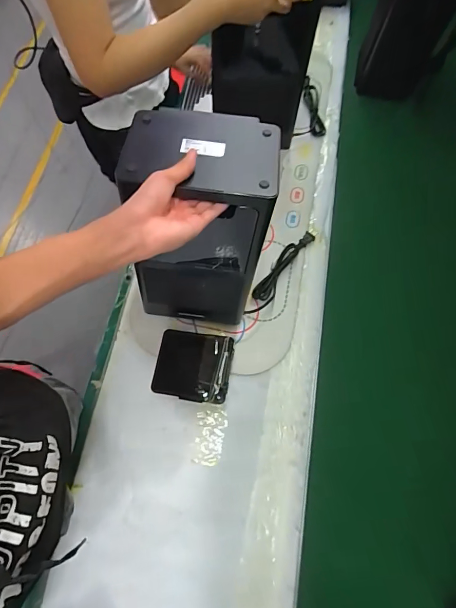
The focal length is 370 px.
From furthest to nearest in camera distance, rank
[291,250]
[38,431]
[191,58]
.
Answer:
[191,58] > [291,250] > [38,431]

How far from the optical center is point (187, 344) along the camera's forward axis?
70.0 cm

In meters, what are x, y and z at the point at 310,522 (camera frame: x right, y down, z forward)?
(0.217, 0.578, 1.023)

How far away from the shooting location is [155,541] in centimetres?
63.1

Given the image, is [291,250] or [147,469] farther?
[291,250]

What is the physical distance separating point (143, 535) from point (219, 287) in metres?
0.43

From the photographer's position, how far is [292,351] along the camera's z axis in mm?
746

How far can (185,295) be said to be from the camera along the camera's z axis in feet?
2.17

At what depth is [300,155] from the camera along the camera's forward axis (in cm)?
91.2

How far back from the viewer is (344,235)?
1241 mm

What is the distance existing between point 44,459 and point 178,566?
14.04 inches

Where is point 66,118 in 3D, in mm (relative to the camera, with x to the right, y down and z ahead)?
(-381, -438, 851)

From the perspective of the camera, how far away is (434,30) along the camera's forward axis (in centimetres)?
81.2

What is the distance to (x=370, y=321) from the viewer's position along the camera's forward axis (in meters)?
1.22

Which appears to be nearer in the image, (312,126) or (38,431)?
(38,431)

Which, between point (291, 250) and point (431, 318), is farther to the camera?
point (431, 318)

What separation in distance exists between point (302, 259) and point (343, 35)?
2.645ft

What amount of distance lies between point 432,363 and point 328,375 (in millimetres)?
307

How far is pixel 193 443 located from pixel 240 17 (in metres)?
0.74

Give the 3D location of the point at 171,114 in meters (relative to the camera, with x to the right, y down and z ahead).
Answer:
(-0.074, -0.247, 0.478)

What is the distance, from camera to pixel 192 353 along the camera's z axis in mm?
692

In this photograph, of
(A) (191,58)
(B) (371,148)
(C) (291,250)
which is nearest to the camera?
(C) (291,250)

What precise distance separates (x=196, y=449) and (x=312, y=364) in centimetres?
27.0
